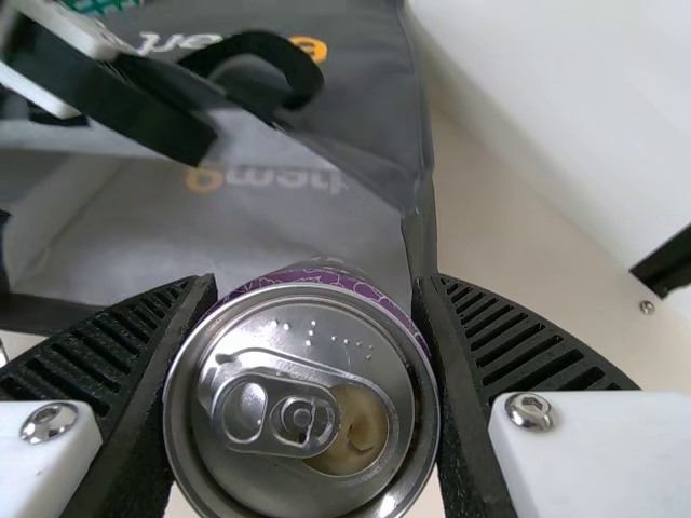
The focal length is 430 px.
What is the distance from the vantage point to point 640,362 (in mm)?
395

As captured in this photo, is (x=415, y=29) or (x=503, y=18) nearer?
(x=503, y=18)

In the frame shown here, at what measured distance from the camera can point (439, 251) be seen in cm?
45.3

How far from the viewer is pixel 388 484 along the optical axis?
8.4 centimetres

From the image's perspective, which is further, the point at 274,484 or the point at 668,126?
the point at 668,126

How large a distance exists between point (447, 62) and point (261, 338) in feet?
1.547

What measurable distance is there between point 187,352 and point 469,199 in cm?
43.8

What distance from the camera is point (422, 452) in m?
0.085

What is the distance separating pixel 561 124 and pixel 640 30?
0.105 m

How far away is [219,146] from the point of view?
0.246 metres

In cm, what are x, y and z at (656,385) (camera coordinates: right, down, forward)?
(28.6, 11.7, 38.5)

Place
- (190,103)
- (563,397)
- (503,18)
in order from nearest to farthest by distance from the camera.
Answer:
(563,397) < (190,103) < (503,18)

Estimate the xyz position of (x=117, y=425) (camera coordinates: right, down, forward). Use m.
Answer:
(-0.037, 0.027, 0.068)

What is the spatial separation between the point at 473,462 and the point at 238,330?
5.1 cm

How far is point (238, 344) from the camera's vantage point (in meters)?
0.087

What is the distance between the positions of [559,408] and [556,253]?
0.428 meters

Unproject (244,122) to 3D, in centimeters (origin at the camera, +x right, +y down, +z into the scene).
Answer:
(-5.9, -7.8, 24.4)

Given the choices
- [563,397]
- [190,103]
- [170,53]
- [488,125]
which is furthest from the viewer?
[488,125]

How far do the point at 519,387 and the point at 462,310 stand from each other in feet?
0.092

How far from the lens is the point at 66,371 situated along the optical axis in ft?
0.252

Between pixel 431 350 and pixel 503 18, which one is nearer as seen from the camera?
pixel 431 350

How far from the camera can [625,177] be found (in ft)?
1.224

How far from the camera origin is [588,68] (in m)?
0.344
